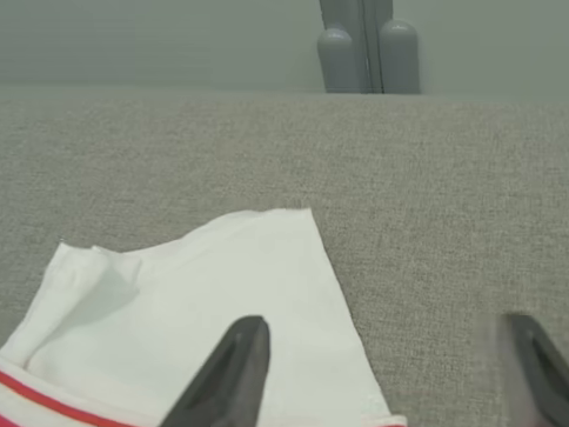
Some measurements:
[INFO] range offset pixel (x=5, y=291) behind pixel (x=553, y=397): 182 mm
[INFO] distant one of pixel (x=326, y=275), pixel (x=550, y=420): pixel (x=326, y=275)
[INFO] pixel (x=239, y=282) vs pixel (x=497, y=15) closest: pixel (x=239, y=282)
[INFO] line length pixel (x=550, y=420) to pixel (x=553, y=397): 4 mm
[INFO] pixel (x=213, y=71) depth estimate: 655 mm
[INFO] 3D distance between pixel (x=213, y=71) and pixel (x=5, y=291): 438 mm
[INFO] Distance (pixel (x=326, y=275), pixel (x=497, y=15)): 417 mm
